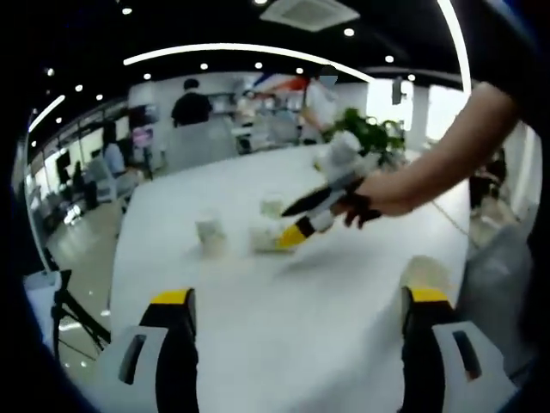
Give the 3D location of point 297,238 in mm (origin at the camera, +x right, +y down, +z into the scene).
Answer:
(4, 38, 259)

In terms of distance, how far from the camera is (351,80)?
14.530ft

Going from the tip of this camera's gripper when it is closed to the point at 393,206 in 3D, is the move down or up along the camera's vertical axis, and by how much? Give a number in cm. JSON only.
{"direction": "up", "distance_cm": 5.9}

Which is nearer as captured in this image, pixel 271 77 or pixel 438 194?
pixel 438 194

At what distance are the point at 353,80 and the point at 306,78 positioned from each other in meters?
1.486

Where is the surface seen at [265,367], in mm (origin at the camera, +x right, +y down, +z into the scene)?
(-36, 195, 166)

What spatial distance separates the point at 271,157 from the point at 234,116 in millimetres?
4124

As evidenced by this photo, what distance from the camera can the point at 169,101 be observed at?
120.96 inches

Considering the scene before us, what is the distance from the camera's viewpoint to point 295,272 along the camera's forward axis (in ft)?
1.030

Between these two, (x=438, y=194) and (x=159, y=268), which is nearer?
(x=438, y=194)

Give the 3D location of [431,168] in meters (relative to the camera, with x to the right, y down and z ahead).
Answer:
(0.184, -0.058, 0.190)

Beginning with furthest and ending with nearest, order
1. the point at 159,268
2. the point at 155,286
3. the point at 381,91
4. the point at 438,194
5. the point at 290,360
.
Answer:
1. the point at 381,91
2. the point at 159,268
3. the point at 155,286
4. the point at 438,194
5. the point at 290,360

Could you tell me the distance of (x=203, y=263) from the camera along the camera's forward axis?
32.0 centimetres

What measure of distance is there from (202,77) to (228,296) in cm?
518.9

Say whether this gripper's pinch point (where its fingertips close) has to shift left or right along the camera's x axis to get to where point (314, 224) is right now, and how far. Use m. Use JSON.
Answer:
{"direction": "right", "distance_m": 0.031}

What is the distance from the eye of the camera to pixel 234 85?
3.856m

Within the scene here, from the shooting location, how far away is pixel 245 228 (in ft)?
1.404

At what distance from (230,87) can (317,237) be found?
201.12 inches

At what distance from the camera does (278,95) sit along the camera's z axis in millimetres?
4576

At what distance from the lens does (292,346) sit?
0.196 m

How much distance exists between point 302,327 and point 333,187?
0.698 feet

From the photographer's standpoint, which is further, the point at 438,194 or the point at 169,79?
the point at 169,79

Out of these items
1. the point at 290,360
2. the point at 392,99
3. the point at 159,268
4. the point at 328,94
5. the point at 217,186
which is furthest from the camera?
the point at 392,99

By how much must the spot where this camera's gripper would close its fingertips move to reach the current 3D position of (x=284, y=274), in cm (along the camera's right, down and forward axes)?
(-1.5, 6.0, 18.5)

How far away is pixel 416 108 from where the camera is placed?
3.591m

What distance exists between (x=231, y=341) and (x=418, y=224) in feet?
1.722

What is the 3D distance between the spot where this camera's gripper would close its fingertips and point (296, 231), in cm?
13.6
